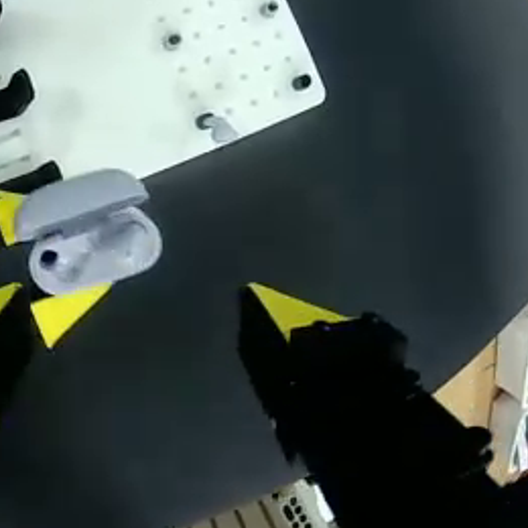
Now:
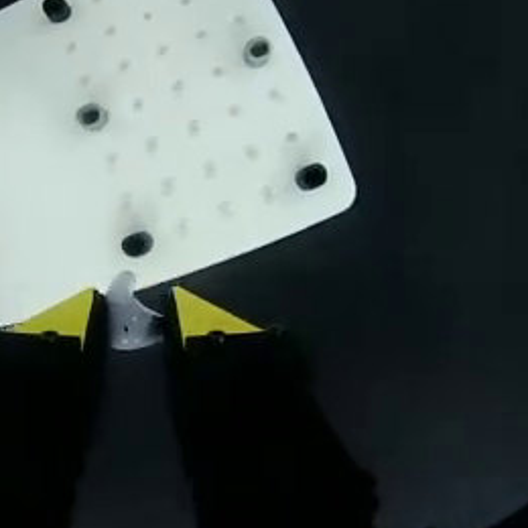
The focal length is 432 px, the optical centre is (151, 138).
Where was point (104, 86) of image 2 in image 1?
[174, 23]
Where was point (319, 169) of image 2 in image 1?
[306, 78]
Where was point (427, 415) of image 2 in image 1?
[379, 244]
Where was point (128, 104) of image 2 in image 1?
[191, 35]
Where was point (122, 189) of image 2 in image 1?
[191, 89]
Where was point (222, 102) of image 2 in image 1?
[248, 37]
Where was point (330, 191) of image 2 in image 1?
[311, 92]
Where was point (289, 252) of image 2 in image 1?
[289, 129]
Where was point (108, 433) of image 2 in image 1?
[181, 267]
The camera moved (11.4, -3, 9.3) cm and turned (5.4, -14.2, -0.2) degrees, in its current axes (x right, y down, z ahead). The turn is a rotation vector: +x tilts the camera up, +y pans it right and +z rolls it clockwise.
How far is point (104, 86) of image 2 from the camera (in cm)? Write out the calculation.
Match in image 1: (174, 23)
Lens distortion: small
Without the rotation = (174, 23) rotated by (-5.4, 14.2, 0.2) degrees = (284, 62)
Shift in x = 284 - 104 = 180 px
Pixels from centre = 284 - 151 = 133 px
Depth = (focal length * move right - pixels from centre * move ahead) / shift = (432 * 11.4 - 133 * 9.3) / 180 = (4924.8 - 1236.9) / 180 = 3687.9 / 180 = 20.5 cm
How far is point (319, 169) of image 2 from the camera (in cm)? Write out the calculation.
Match in image 1: (306, 78)
Lens distortion: too large to triangulate
Depth: about 17.1 cm
